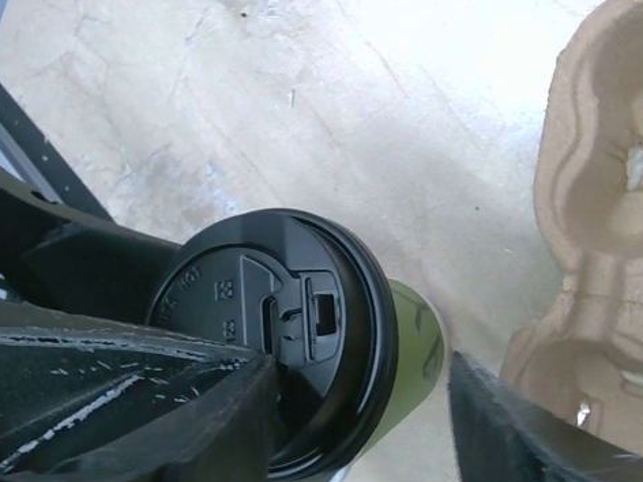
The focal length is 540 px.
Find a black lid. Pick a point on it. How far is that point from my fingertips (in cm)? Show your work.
Where the fingertips would meet: pixel (361, 365), depth ≈ 14.9 cm
Black lid: pixel (284, 285), depth ≈ 15.3 cm
Ahead = object depth − fingertip depth = 15.3 − 14.9 = 0.4 cm
Right of the fingertips ≈ -2.2 cm
Down from the fingertips ≈ -2.2 cm
Total distance = √(ahead² + right² + down²) = √(0.4² + (-2.2)² + (-2.2)²) = 3.1 cm
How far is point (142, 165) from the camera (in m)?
0.349
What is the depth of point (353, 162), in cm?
27.4
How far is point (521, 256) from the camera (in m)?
0.237
